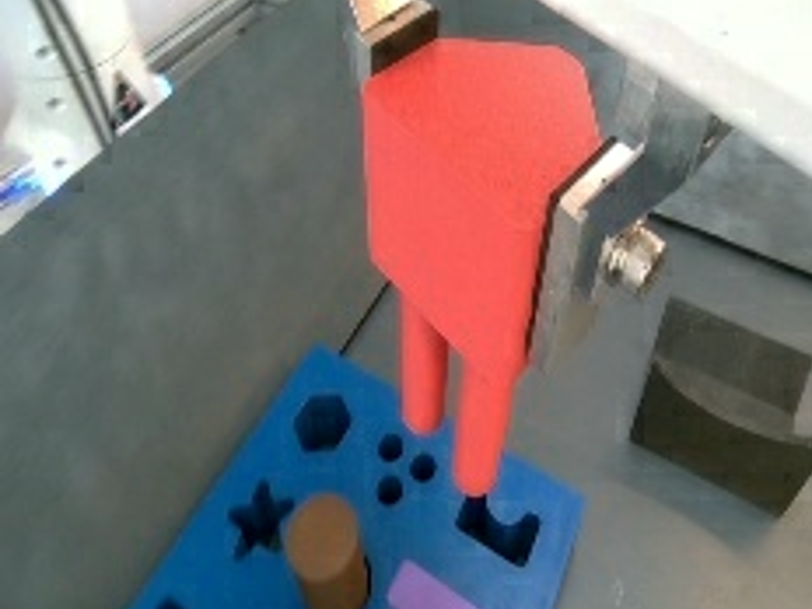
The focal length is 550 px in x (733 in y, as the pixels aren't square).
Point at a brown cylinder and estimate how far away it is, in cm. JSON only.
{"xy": [323, 551], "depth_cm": 30.0}
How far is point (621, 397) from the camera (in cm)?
47.6
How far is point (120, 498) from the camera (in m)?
0.366
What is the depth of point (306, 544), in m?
0.302
